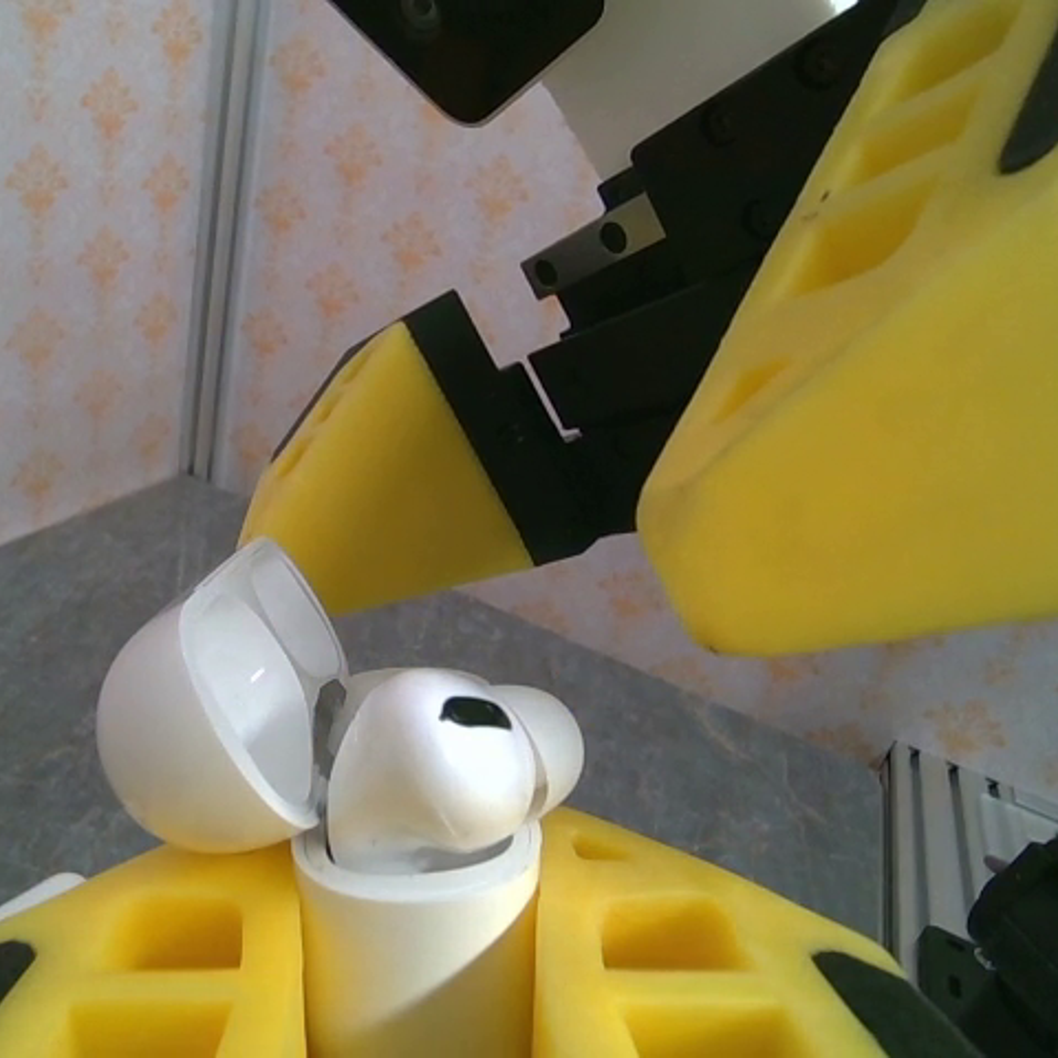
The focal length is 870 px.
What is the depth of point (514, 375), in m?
0.182
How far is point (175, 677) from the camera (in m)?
0.064
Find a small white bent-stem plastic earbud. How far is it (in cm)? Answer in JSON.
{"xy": [450, 759], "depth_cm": 6.4}
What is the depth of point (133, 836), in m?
0.488
